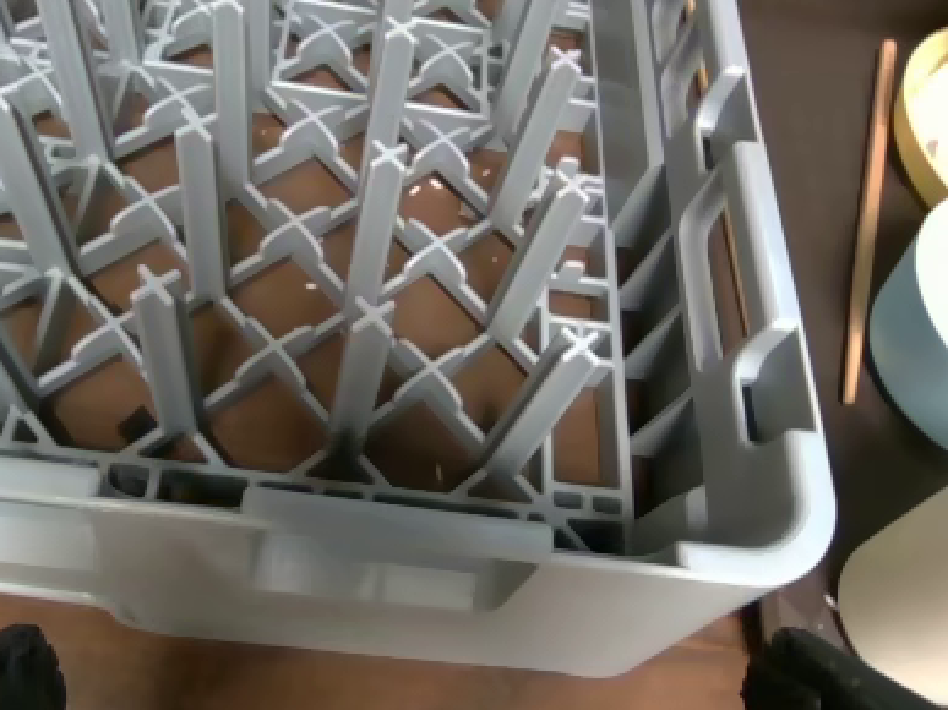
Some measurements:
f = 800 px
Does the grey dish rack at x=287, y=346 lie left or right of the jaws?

left

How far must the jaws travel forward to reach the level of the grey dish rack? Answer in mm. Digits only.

178

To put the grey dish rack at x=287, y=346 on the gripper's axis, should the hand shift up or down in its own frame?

down

